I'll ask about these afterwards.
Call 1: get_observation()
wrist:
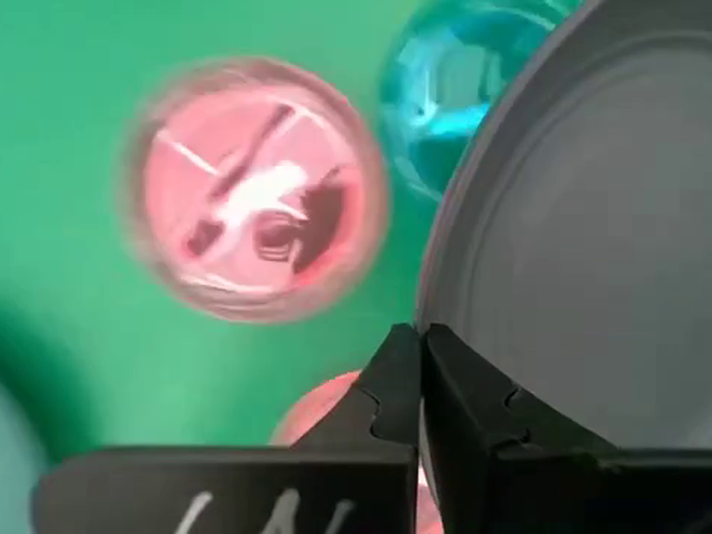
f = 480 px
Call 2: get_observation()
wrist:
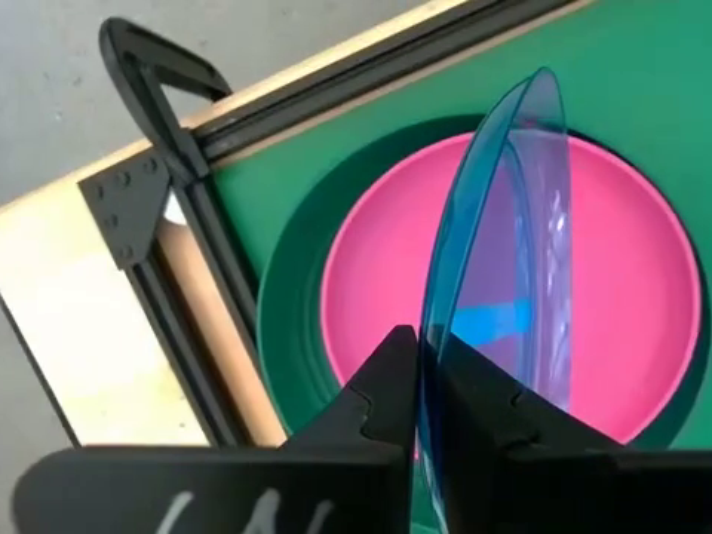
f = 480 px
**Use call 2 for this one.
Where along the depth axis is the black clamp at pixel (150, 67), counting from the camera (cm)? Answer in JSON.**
{"estimate_cm": 27.4}

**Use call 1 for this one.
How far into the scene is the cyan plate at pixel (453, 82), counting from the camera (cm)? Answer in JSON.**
{"estimate_cm": 30.3}

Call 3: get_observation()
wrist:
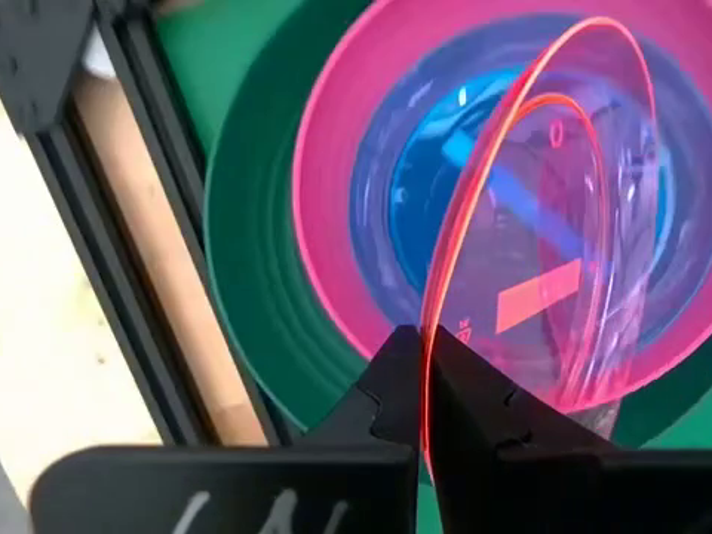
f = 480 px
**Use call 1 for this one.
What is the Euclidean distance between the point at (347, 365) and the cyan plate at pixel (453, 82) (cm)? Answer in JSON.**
{"estimate_cm": 19.6}

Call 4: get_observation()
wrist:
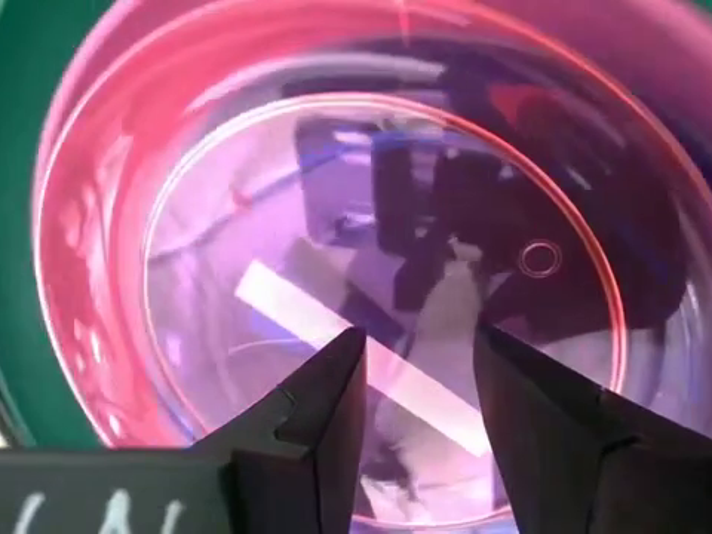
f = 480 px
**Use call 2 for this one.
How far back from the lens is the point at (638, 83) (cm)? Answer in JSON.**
{"estimate_cm": 25.3}

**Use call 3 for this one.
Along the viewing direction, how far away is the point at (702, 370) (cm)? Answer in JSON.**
{"estimate_cm": 20.8}

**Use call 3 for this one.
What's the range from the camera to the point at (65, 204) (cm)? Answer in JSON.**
{"estimate_cm": 23.8}

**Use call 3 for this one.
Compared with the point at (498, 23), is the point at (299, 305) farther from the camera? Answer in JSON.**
{"estimate": true}

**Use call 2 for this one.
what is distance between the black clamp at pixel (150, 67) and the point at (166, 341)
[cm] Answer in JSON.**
{"estimate_cm": 16.6}

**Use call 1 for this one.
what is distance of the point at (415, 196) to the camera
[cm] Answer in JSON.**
{"estimate_cm": 31.1}

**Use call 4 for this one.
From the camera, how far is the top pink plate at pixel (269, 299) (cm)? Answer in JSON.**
{"estimate_cm": 14.8}

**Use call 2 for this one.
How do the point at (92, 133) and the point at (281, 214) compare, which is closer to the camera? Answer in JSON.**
{"estimate": "point at (281, 214)"}

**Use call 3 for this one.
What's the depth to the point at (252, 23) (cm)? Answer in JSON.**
{"estimate_cm": 23.2}

